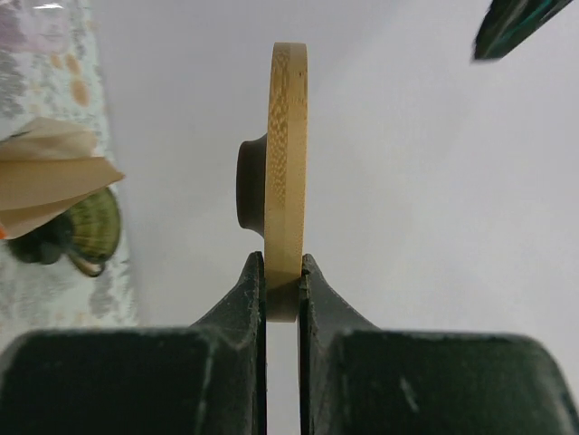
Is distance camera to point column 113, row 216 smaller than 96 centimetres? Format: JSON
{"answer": true}
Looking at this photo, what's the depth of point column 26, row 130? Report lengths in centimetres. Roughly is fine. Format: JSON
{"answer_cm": 29}
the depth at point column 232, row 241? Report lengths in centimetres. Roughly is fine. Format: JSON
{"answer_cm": 63}
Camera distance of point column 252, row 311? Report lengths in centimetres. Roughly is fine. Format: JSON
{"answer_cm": 9}
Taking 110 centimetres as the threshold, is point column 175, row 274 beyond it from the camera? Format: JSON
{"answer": false}
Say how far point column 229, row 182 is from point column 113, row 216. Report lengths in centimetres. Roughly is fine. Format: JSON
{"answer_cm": 21}
